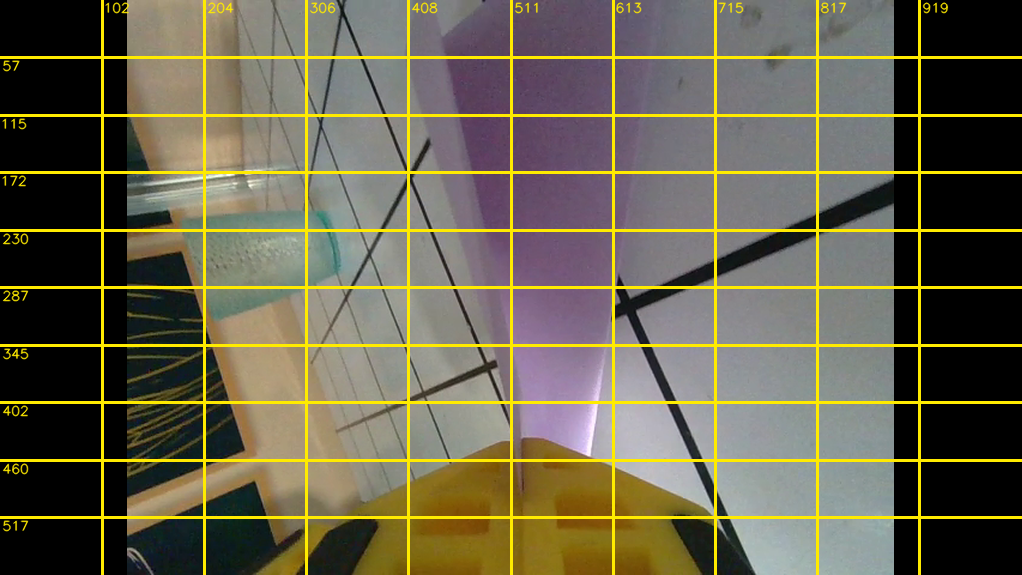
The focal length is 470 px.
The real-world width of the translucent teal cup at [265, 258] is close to 7 cm.
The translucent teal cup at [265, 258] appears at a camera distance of 34 cm.
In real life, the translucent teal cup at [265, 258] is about 10 cm long.
